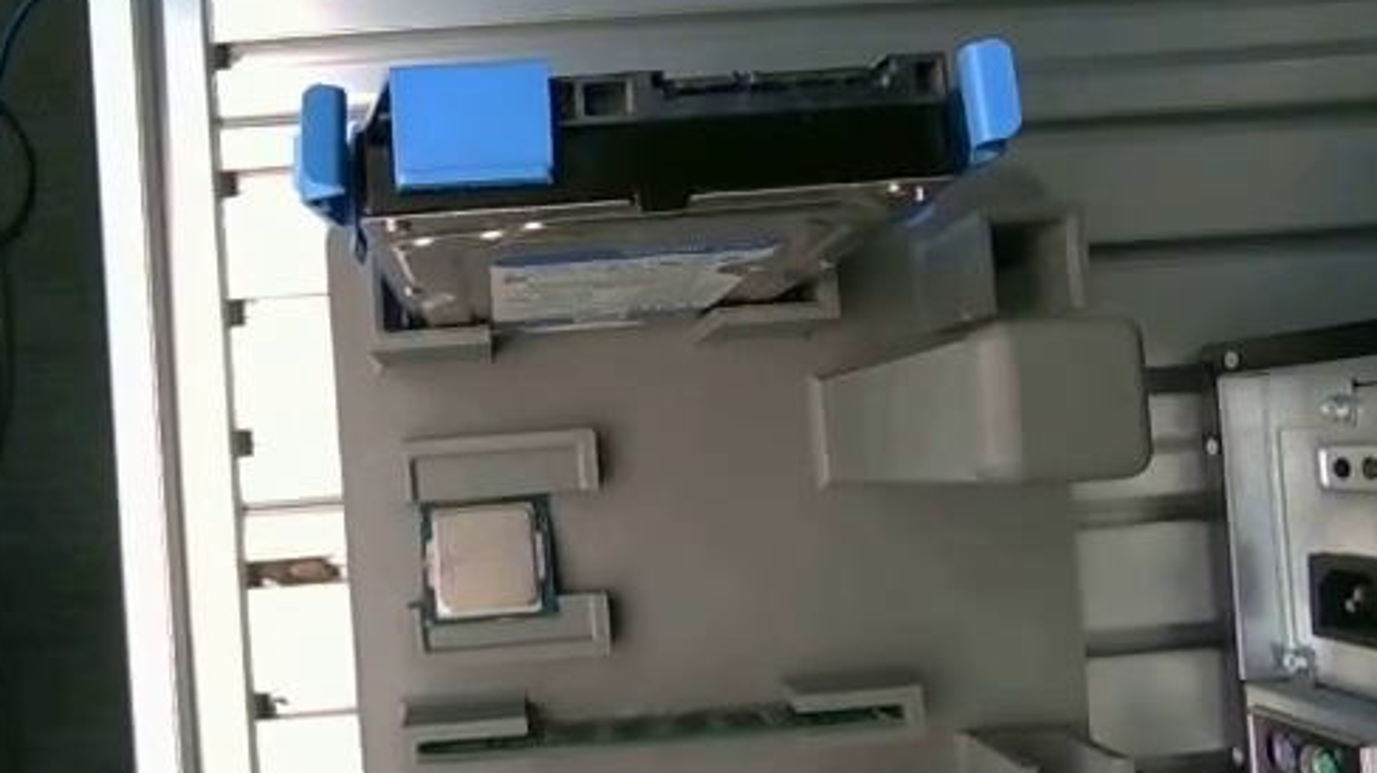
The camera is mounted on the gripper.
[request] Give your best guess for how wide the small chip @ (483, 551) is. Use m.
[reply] 0.035 metres
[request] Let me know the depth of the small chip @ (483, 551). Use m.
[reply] 0.322 metres
